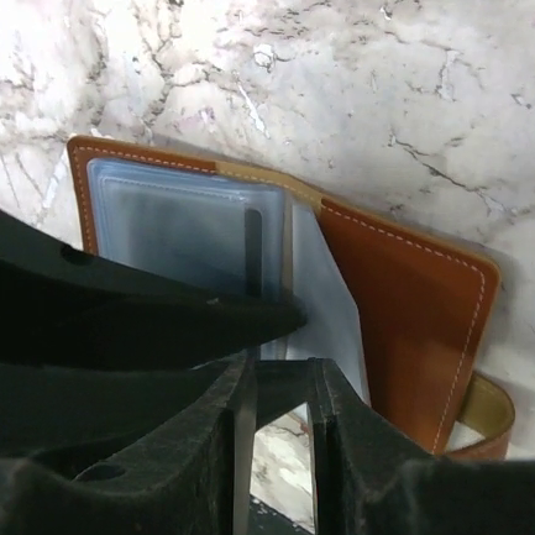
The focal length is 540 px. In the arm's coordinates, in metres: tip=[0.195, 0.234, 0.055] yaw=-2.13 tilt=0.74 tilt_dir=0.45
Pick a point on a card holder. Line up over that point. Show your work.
Card holder: pixel (421, 284)
Where the gripper would land: (357, 310)
Error right in the image ~ 0.021 m
Error up in the image ~ 0.014 m
Image right, in the arm's axes = (cos(yaw), sin(yaw)) = (cos(-2.13), sin(-2.13)) = (-0.531, -0.848)
Image up, in the arm's axes = (-sin(yaw), cos(yaw)) = (0.848, -0.531)
Move = error right * image right + error up * image up = 0.021 * (-0.531, -0.848) + 0.014 * (0.848, -0.531) = (0.001, -0.025) m
Goal = tip + move = (0.195, 0.234) + (0.001, -0.025) = (0.196, 0.209) m
Length of the move = sqrt(0.001**2 + (-0.025)**2) = 0.025 m
Lined up already (within 0.02 m)? 0.025 >= 0.02, so no
